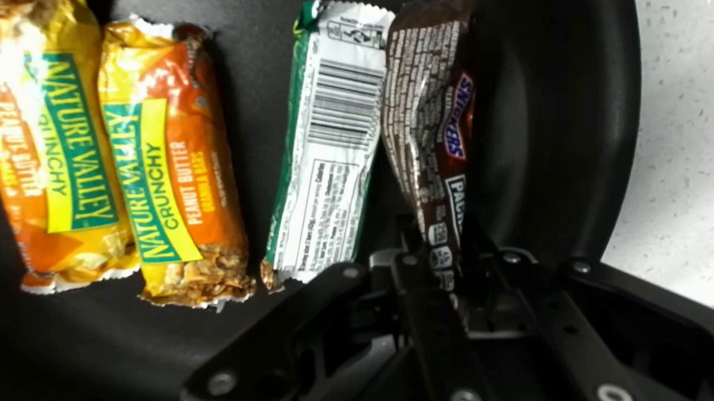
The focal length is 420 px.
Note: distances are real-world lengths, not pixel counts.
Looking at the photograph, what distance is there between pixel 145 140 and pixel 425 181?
0.11 metres

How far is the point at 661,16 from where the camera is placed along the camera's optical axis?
194 mm

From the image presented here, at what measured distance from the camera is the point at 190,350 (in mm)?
214

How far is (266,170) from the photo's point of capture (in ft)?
0.64

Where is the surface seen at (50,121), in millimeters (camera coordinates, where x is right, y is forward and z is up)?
(-109, 149, 28)

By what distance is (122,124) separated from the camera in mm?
155

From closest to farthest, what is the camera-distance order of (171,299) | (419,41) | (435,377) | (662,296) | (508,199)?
(435,377), (662,296), (419,41), (171,299), (508,199)

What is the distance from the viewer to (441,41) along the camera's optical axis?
12.7 centimetres

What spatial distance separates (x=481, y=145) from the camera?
0.652 ft

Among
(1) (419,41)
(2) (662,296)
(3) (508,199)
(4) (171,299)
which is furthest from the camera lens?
(3) (508,199)

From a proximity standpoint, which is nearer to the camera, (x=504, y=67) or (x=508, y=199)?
(x=504, y=67)

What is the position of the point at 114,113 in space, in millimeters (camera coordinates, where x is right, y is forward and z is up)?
(-89, 154, 32)

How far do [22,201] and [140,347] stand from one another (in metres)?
0.09

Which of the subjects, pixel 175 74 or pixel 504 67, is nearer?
pixel 175 74

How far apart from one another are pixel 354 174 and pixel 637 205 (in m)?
0.16

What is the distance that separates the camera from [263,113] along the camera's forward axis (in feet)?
0.61

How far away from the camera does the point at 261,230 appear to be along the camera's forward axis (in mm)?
202

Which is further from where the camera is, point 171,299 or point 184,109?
point 171,299

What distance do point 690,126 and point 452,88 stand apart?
0.17 m

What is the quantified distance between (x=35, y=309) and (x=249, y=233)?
0.10 meters

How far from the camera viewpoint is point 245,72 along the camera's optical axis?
17.8 cm

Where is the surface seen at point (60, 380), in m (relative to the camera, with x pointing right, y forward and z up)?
(-0.134, 0.191, -0.082)

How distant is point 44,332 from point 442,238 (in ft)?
0.60
